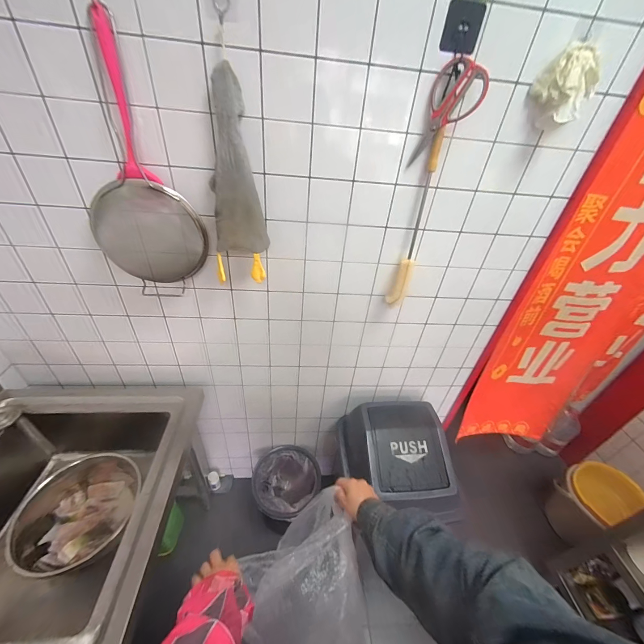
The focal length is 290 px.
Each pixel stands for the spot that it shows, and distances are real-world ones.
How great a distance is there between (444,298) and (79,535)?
120.8cm

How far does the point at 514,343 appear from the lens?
110.7cm

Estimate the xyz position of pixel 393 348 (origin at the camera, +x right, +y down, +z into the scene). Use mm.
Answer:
(252, 94, 1014)

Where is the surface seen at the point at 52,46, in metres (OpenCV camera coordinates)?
(-0.501, -0.512, 0.535)

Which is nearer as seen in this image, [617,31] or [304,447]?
[617,31]

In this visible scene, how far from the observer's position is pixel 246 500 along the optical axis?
1497mm

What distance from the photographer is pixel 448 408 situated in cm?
126.0

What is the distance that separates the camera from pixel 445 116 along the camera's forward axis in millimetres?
589

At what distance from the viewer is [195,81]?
551mm

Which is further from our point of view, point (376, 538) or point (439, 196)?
point (439, 196)

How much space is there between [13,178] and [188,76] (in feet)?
1.497

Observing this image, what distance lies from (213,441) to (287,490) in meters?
0.421

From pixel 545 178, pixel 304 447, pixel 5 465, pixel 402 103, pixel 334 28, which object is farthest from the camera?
pixel 304 447

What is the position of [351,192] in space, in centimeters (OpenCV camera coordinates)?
(7.0, -30.7, 68.6)

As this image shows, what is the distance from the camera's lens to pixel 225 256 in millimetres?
760

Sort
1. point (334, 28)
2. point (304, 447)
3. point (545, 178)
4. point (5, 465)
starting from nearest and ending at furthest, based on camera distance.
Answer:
1. point (334, 28)
2. point (545, 178)
3. point (5, 465)
4. point (304, 447)

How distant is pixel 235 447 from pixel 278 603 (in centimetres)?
92.5

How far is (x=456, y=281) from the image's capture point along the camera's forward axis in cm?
86.7

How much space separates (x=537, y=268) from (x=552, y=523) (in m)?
1.439

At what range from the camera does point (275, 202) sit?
0.687 metres

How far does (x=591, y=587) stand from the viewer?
112.5 centimetres

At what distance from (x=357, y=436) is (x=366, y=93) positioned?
1004 millimetres

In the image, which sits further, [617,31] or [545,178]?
[545,178]
